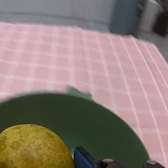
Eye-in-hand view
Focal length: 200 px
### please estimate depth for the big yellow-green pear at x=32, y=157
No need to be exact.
It's about 11 cm away.

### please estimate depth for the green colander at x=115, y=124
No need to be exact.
It's about 22 cm away.

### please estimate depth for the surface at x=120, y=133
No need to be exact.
It's about 22 cm away.

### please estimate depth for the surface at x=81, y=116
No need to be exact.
It's about 23 cm away.

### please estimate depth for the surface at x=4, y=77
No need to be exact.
It's about 34 cm away.

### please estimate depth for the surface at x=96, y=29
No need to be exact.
It's about 158 cm away.

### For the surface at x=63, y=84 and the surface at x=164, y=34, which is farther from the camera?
That's the surface at x=164, y=34.

